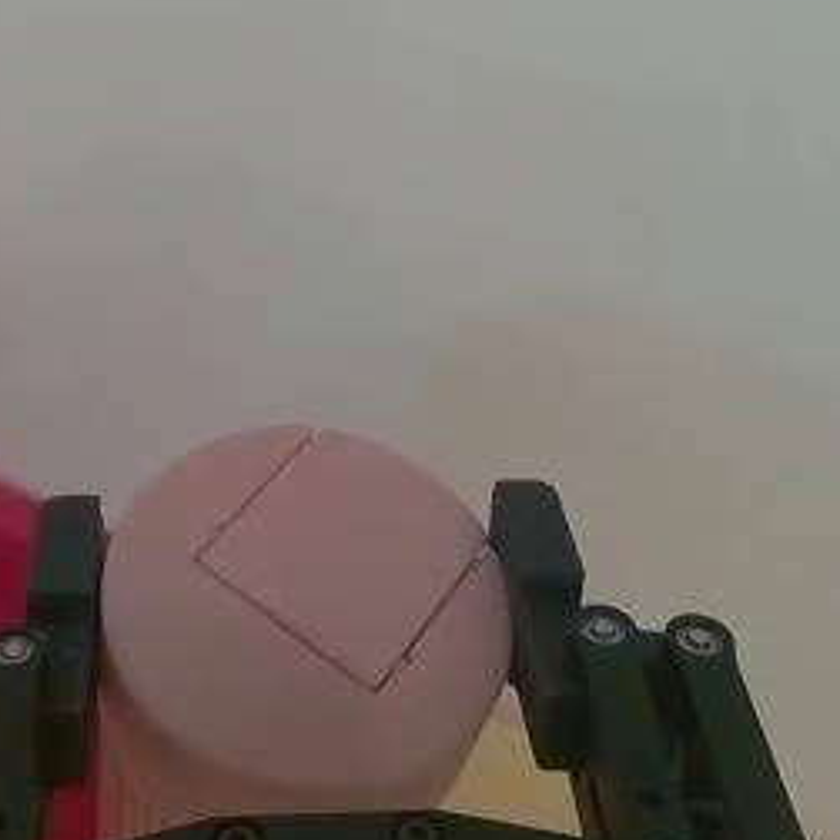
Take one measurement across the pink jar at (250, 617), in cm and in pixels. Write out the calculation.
Real size ≈ 4.9 cm
Edges: (105, 617), (507, 617)
Size in pixels = 507 - 105 = 402 px
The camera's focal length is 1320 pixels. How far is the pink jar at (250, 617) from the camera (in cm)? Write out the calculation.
Distance = focal length × real size / size in pixels = 1320 × 4.9 / 402 = 16.1 cm
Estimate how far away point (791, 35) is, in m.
0.240
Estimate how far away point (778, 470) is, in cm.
28.1
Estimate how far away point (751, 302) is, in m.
0.267
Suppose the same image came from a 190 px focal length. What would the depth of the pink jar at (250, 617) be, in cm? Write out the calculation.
Distance = focal length × real size / size in pixels = 190 × 4.9 / 402 = 2.3 cm
